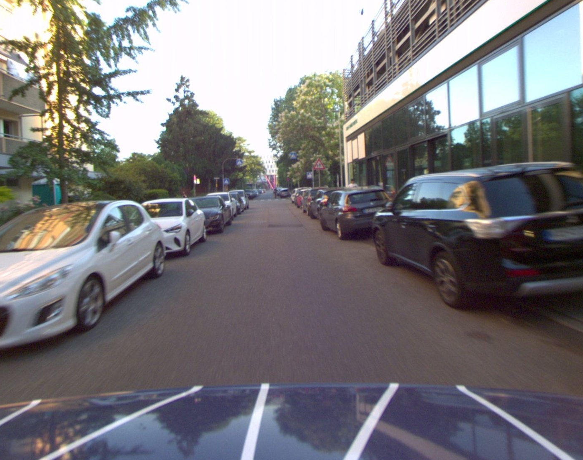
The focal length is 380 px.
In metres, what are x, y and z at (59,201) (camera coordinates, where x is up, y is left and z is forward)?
(1.36, 11.17, 17.43)

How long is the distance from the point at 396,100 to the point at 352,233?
26.4 ft

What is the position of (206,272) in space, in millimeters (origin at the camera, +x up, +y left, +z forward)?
(-859, 1782, 7880)

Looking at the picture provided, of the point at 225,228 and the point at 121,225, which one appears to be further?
the point at 225,228

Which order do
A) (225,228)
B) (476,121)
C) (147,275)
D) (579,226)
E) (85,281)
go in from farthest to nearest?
1. (225,228)
2. (476,121)
3. (147,275)
4. (85,281)
5. (579,226)

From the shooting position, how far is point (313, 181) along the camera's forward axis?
205 feet

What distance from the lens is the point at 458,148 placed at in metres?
55.7

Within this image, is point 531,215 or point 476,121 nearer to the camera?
point 531,215

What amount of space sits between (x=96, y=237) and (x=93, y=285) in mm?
790

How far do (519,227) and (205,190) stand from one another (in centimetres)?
6338

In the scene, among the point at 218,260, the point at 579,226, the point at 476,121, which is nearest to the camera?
the point at 579,226

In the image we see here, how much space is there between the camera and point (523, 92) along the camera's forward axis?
27.6ft

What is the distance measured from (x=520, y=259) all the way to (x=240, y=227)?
43.9 feet

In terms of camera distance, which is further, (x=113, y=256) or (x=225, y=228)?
(x=225, y=228)

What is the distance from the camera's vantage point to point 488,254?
4049 mm

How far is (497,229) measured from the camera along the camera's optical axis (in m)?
3.99

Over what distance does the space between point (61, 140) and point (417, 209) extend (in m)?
13.6

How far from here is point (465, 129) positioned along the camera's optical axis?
10.9 m

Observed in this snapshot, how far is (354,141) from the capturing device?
24585 mm

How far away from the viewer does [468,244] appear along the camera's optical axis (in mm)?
4248

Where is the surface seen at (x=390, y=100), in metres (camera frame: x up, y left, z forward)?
(5.77, -4.34, 16.77)

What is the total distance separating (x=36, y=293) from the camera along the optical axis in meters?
3.79

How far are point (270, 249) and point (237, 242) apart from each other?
199 centimetres
